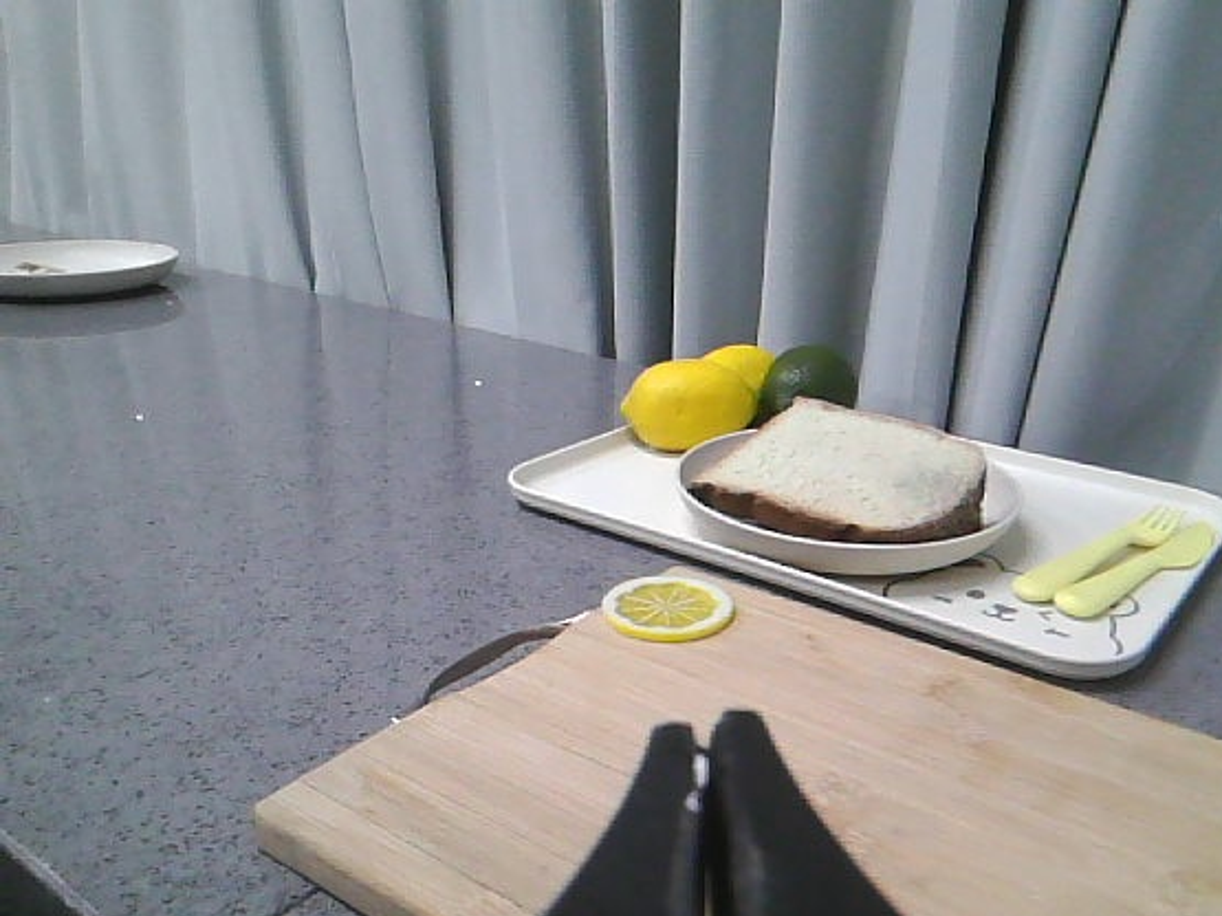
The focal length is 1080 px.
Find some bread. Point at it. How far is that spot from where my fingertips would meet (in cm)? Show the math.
Where the fingertips would meet: at (725, 800), depth: about 11.7 cm
Bread: at (828, 472), depth: about 58.2 cm
Forward = object depth - fingertip depth = 58.2 - 11.7 = 46.5 cm
Right of the fingertips: about 6.8 cm
Down from the fingertips: about -4.9 cm
Straight-line distance = sqrt(forward^2 + right^2 + down^2) = sqrt(46.5^2 + 6.8^2 + (-4.9)^2) = 47.2 cm
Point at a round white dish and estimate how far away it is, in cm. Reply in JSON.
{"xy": [820, 555], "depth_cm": 53.9}
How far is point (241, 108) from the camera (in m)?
1.225
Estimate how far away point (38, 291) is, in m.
1.127
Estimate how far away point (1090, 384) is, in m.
0.765
